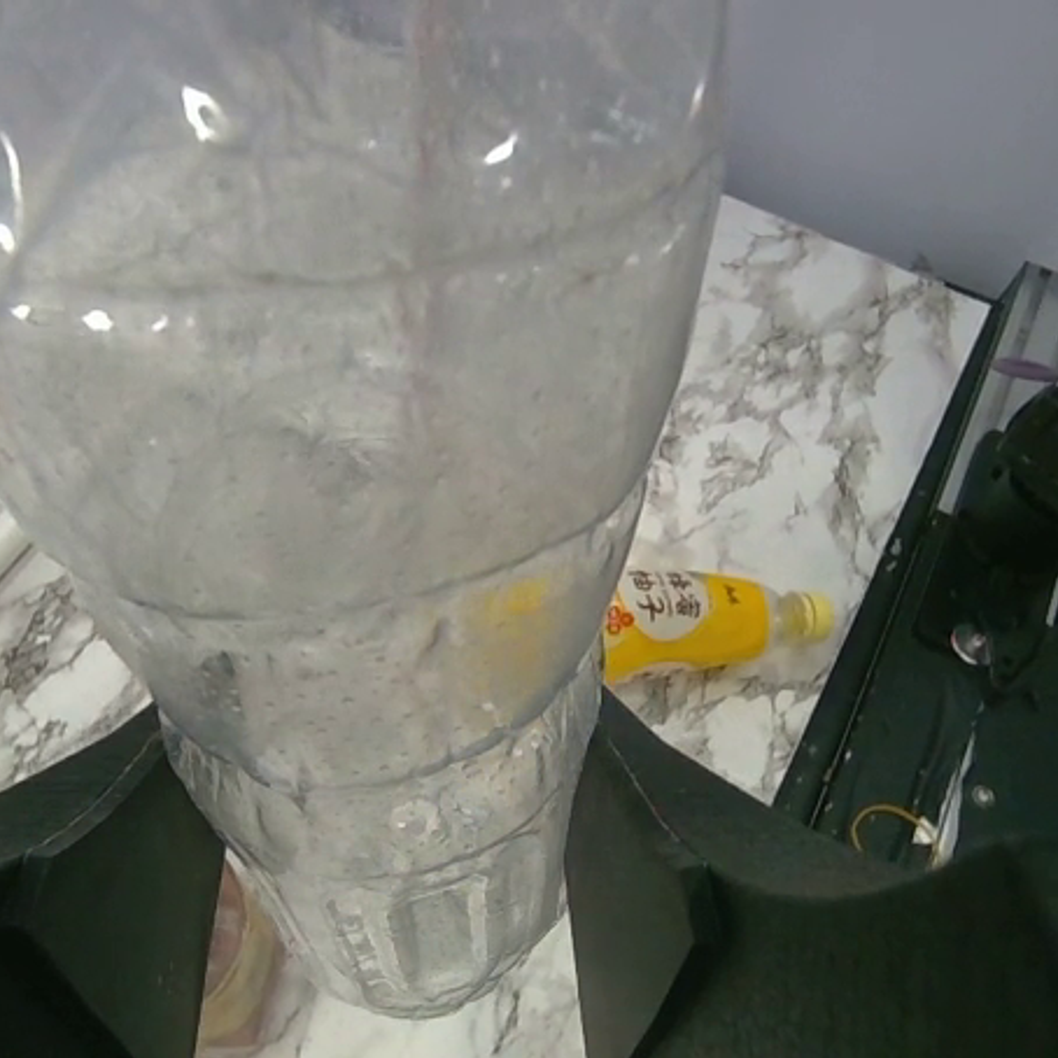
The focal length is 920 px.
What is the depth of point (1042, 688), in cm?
54.8
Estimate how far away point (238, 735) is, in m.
0.105
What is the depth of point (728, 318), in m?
0.712
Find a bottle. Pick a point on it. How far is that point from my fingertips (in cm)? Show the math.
Where the fingertips would meet: at (395, 686), depth ≈ 14.9 cm
Bottle: at (669, 618), depth ≈ 49.8 cm
Forward = object depth - fingertip depth = 49.8 - 14.9 = 34.9 cm
Right of the fingertips ≈ 13.4 cm
Down from the fingertips ≈ 0.7 cm
Straight-line distance = √(forward² + right² + down²) = √(34.9² + 13.4² + 0.7²) = 37.4 cm
